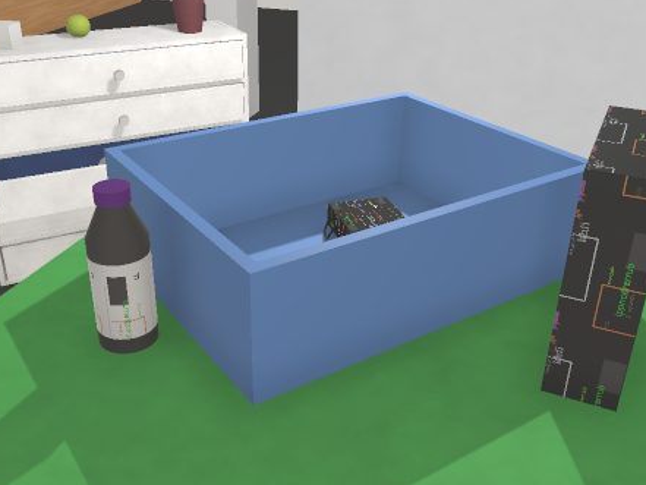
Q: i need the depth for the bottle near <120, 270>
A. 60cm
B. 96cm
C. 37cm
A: A
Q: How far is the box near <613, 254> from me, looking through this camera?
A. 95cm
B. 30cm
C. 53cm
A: C
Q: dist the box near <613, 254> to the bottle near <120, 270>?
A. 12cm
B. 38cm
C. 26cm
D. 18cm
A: B
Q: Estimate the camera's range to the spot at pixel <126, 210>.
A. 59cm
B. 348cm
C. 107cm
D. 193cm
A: A
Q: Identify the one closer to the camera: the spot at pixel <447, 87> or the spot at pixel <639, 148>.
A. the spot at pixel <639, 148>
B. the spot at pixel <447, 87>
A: A
